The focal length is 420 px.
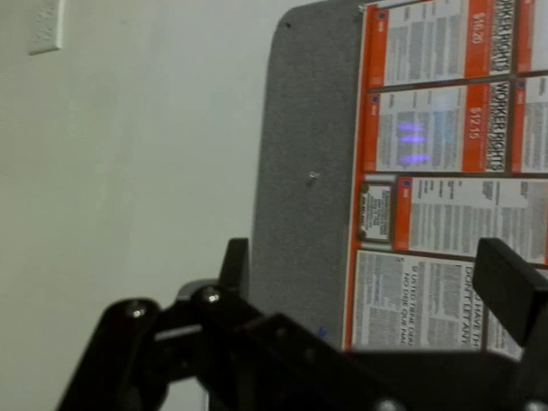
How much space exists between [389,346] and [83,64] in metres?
0.758

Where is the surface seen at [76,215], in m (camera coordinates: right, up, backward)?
(-0.382, -0.019, -0.817)

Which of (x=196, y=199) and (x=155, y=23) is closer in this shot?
(x=196, y=199)

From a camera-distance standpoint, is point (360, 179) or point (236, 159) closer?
point (360, 179)

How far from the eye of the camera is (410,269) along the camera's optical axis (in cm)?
47.1

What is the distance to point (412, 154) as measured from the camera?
47.3 centimetres

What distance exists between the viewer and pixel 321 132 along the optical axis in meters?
0.535

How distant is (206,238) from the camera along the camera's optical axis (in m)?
0.639

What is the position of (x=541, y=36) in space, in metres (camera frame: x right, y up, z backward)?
(0.263, 0.166, -0.408)

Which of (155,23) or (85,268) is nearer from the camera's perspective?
(155,23)

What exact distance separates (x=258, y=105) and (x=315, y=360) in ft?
1.784

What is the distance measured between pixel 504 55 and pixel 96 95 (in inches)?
27.06

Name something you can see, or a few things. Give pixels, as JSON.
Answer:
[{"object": "small clear pin", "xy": [312, 176]}, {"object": "blue pin", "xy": [322, 331]}]

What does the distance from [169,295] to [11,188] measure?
1.750 feet

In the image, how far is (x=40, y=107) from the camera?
90.3 centimetres

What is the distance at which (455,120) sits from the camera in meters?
0.449

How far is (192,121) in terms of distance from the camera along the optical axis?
0.667m

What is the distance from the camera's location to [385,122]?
0.491 meters
